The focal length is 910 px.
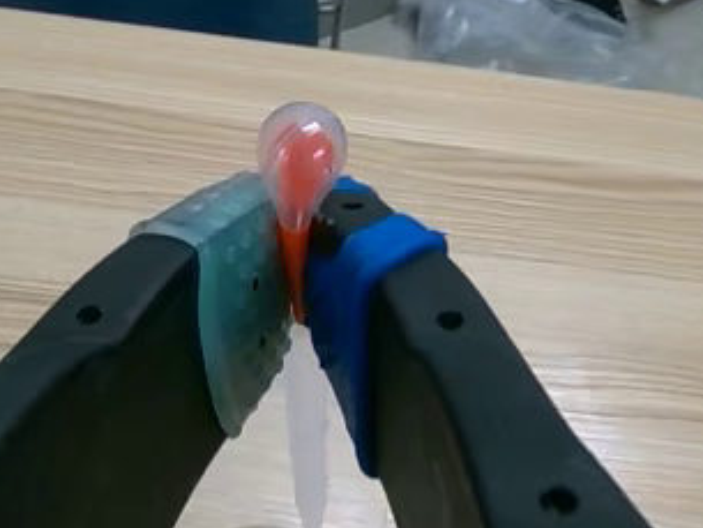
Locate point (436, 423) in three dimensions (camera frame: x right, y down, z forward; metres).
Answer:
(0.007, 0.014, 0.079)

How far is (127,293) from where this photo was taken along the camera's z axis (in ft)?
0.307

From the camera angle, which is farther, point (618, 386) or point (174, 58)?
point (174, 58)

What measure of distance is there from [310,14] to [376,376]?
39.69 inches

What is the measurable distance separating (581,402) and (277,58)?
0.879 feet

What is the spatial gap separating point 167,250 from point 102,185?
36.9cm

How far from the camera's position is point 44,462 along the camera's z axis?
77 mm

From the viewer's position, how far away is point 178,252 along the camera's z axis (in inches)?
3.95

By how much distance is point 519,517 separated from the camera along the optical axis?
0.211ft

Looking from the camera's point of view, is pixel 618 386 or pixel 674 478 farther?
pixel 618 386

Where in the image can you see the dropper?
(296, 160)

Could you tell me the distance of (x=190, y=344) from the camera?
0.334 feet

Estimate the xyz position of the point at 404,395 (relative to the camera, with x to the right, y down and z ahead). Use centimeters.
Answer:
(0.5, 1.3, 9.0)

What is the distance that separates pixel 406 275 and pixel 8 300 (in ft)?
1.135

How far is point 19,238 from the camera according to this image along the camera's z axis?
1.403 ft

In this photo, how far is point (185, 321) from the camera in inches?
3.93

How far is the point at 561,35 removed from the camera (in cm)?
158.6

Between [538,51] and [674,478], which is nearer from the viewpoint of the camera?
[674,478]
